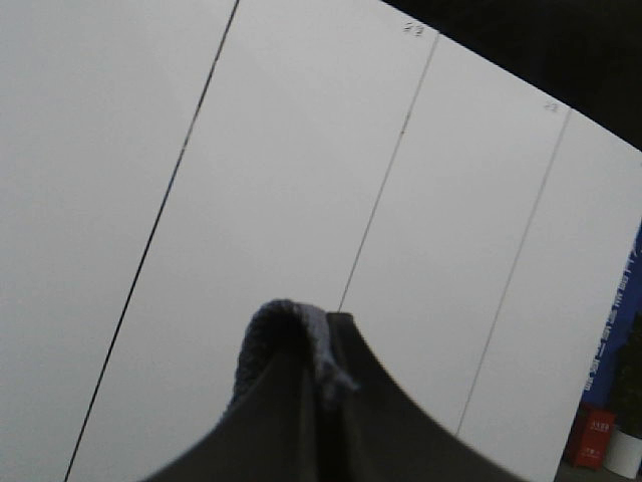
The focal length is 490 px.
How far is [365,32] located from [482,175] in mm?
402

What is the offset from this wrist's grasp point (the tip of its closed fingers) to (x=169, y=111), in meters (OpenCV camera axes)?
(-0.271, -0.225, 0.778)

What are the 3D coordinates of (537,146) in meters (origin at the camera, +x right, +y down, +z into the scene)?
(0.500, -0.167, 1.143)

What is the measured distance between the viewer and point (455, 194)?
3.583 ft

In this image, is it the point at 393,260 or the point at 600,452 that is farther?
the point at 600,452

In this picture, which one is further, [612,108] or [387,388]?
[612,108]

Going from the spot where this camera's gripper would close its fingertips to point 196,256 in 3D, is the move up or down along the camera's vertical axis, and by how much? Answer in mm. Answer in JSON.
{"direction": "down", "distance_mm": 39}

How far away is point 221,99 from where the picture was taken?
0.92m

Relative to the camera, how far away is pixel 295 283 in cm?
100.1

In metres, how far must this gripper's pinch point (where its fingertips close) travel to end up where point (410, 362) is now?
1.04

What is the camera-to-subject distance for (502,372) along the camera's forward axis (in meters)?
1.17

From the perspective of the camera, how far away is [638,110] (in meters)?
3.22

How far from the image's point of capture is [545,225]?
117.4 cm

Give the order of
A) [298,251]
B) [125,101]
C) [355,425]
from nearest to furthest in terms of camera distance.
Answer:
[355,425], [125,101], [298,251]

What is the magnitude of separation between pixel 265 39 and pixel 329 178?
290mm

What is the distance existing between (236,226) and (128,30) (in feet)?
1.28

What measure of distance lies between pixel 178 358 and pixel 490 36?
9.347 feet

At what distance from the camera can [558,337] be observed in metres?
1.22

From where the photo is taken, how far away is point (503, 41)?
3.09m

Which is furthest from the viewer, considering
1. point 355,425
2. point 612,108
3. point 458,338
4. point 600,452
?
point 612,108

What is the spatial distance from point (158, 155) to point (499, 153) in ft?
2.38

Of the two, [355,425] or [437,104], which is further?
[437,104]

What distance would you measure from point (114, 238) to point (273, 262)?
0.966ft

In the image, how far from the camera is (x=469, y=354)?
1.15 m

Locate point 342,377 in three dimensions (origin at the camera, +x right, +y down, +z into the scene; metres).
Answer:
(0.004, 0.027, 0.086)

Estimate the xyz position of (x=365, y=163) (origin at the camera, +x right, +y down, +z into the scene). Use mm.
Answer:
(96, -115, 1020)

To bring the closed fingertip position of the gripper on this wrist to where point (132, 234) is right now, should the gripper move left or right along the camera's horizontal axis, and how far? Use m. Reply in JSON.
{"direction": "left", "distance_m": 0.338}
